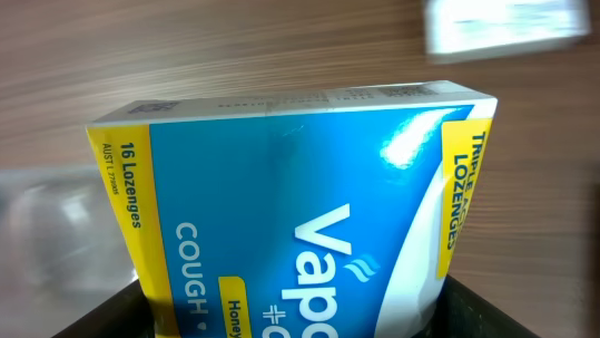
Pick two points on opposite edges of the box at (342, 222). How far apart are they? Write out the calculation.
Physical span ≈ 6.9 cm
Opposite edges: (125, 237), (465, 215)
Apparent span = √((465 - 125)² + (237 - 215)²) = 341 px
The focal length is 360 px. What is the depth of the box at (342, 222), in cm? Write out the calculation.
Depth = focal length · physical span / apparent span = 360 · 6.9 / 341 = 7.3 cm
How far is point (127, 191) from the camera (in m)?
0.07
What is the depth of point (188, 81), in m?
0.33
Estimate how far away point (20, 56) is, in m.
0.38
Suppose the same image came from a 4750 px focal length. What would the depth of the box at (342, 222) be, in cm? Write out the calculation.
Depth = focal length · physical span / apparent span = 4750 · 6.9 / 341 = 96.1 cm
